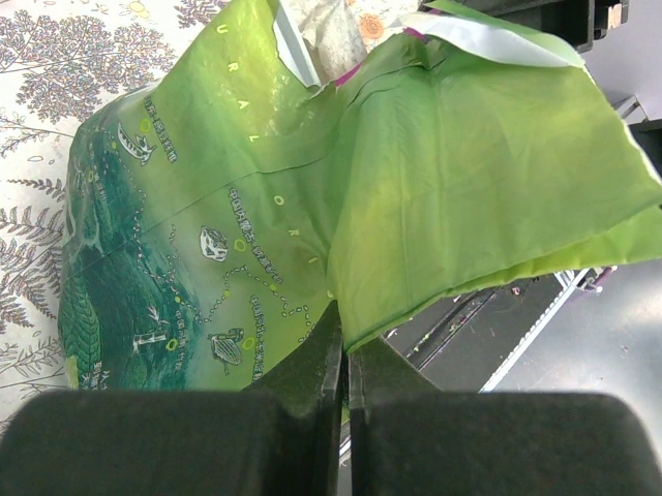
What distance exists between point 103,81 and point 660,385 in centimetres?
68.4

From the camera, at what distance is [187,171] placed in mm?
169

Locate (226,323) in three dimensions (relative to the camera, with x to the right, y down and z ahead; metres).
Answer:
(-0.039, 0.029, 0.169)

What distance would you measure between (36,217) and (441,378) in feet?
1.119

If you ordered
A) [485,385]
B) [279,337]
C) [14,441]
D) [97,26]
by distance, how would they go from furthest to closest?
1. [485,385]
2. [97,26]
3. [279,337]
4. [14,441]

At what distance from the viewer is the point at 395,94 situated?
0.424ft

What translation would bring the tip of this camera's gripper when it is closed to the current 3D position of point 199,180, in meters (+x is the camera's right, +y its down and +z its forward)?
(-0.055, -0.045, 0.019)

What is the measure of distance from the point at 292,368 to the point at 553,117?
90 mm

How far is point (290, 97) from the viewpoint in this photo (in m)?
0.170

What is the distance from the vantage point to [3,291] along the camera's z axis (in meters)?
0.288

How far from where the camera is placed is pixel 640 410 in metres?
0.503

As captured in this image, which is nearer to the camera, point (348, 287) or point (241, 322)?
point (348, 287)

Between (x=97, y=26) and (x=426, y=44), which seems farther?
(x=97, y=26)

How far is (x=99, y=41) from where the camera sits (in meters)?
0.352

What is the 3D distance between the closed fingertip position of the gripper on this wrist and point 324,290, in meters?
0.012

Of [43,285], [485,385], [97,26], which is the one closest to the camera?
[43,285]

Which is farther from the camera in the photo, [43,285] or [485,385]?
[485,385]

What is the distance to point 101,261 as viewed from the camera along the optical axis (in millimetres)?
204

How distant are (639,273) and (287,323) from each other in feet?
1.937

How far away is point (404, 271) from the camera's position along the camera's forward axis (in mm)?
107

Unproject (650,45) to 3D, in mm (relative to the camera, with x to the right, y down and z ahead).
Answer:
(470, -298, 626)

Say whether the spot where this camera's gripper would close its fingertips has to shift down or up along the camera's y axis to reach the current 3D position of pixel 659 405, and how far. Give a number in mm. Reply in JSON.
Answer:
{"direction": "down", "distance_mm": 174}

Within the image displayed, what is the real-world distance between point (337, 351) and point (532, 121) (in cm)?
7.7

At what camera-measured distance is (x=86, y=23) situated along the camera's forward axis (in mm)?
351

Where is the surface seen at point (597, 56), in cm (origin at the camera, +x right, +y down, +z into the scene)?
(42.2, -30.4, 67.9)

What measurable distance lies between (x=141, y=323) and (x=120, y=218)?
0.045 metres

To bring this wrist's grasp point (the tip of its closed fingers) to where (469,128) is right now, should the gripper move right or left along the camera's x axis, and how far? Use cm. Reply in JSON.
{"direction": "right", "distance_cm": 3.1}
